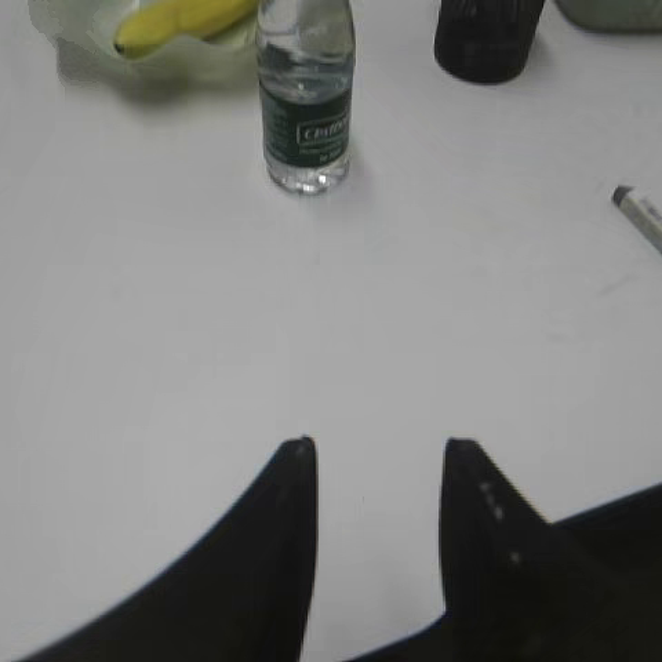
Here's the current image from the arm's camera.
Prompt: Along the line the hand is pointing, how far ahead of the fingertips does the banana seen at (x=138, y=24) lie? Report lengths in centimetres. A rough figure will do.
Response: 40 cm in the pointing direction.

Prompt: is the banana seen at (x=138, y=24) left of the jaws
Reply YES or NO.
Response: YES

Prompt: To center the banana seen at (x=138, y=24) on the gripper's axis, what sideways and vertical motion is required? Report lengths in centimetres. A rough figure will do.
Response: It's 16 cm to the left and 9 cm up in the gripper's frame.

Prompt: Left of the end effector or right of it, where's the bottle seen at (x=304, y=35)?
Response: Left for the bottle seen at (x=304, y=35).

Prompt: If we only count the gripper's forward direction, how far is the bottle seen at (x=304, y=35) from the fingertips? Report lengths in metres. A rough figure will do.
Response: Estimated 0.30 m.

